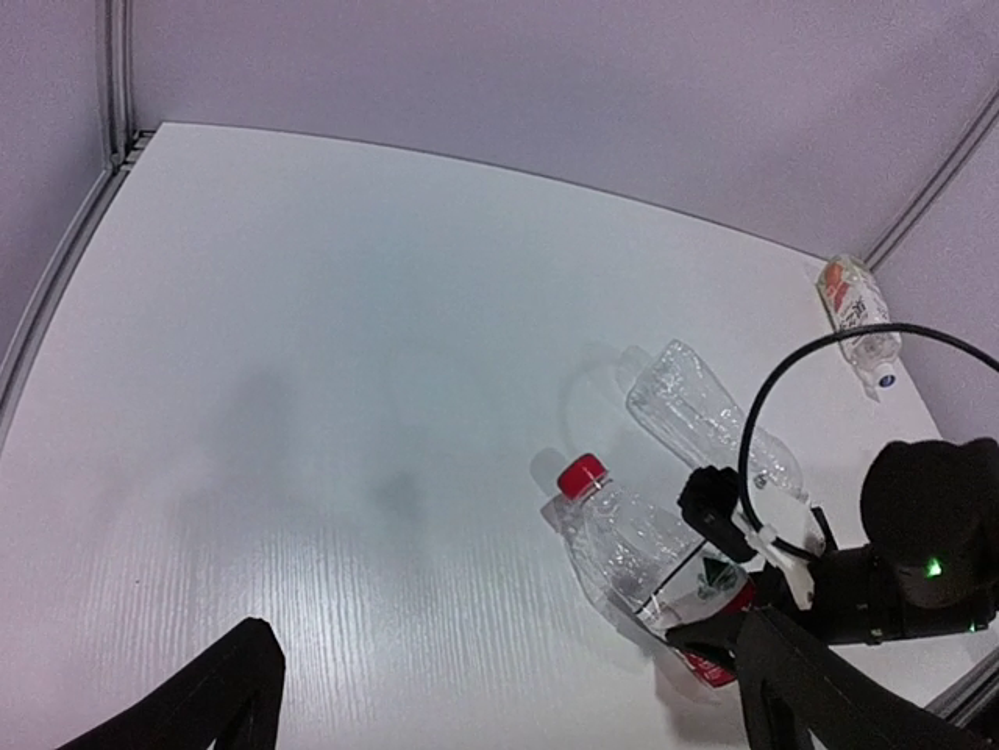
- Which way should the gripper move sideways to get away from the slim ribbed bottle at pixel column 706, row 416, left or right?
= left
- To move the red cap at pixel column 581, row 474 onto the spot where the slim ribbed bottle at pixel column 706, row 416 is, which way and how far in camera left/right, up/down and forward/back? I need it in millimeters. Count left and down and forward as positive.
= -125, -31, +78
